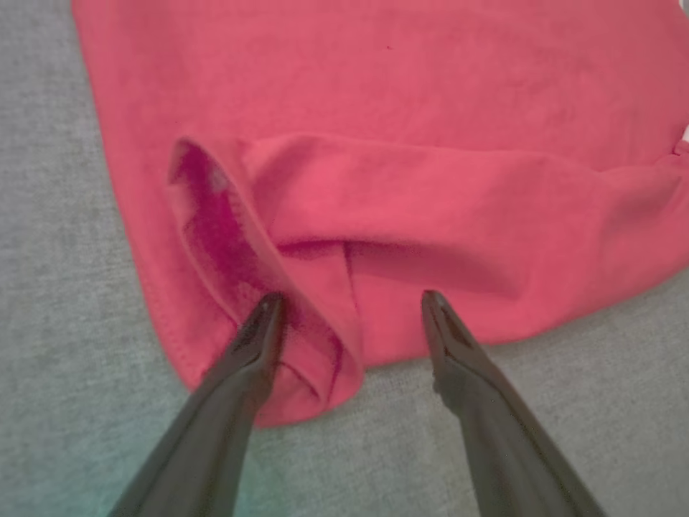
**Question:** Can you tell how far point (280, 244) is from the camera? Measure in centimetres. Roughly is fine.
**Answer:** approximately 11 centimetres

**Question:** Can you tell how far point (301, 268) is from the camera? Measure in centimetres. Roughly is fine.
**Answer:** approximately 11 centimetres

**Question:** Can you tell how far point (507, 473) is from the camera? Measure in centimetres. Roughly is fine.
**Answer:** approximately 6 centimetres

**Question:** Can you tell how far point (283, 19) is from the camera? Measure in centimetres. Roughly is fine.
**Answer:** approximately 14 centimetres

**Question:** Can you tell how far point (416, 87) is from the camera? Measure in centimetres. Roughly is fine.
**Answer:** approximately 14 centimetres

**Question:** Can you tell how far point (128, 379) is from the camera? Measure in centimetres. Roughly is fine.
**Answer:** approximately 9 centimetres

